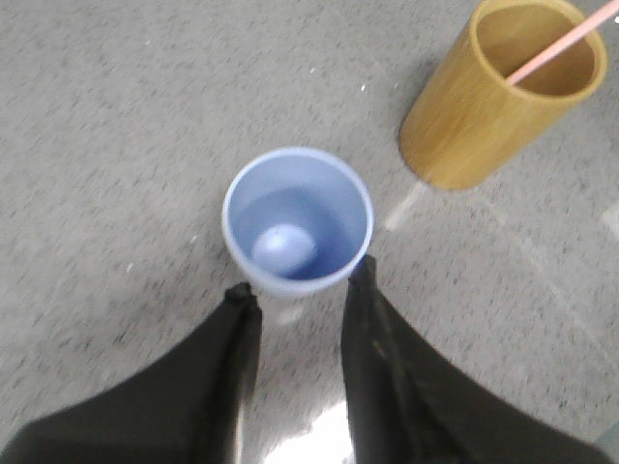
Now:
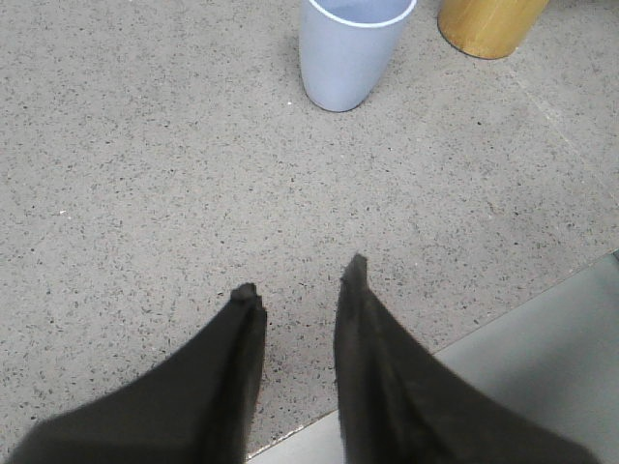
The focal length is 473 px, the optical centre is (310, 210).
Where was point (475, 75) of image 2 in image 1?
[448, 214]
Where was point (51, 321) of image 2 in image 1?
out of view
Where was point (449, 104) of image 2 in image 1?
[421, 260]
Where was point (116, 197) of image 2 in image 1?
out of view
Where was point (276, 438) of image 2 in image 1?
out of view
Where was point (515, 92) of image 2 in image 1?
[495, 230]
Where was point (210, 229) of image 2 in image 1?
out of view
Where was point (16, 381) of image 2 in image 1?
out of view
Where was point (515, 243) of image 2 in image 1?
hidden
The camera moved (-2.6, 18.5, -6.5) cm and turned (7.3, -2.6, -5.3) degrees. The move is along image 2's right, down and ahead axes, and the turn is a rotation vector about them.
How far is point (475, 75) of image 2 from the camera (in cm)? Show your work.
Match in image 1: (448, 214)
Lens distortion: small
Without the rotation = (448, 214) rotated by (-7.3, 2.6, 5.3) degrees = (469, 289)
Disparity in y = 289 − 75 = 214 px
Pixels from centre = 289 − 210 = 79 px
Depth = (focal length × move down − pixels from centre × move ahead) / disparity = (473 × 18.5 − 79 × (-6.5)) / 214 = (8750.5 − (-513.5)) / 214 = 9264 / 214 = 43.3 cm
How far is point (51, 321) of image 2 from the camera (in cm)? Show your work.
Match in image 1: out of view, so can't triangulate
Depth ≈ 30.3 cm
